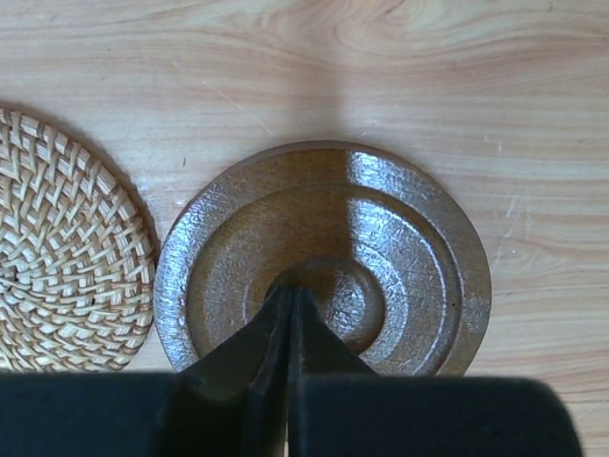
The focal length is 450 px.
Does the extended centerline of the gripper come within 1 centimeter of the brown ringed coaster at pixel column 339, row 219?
nope

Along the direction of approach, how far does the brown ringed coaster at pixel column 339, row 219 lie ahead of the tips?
Around 1.4 centimeters to go.

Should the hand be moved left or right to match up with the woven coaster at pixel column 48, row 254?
My answer: left.

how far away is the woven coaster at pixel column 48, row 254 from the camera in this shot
Approximately 14.4 centimeters.

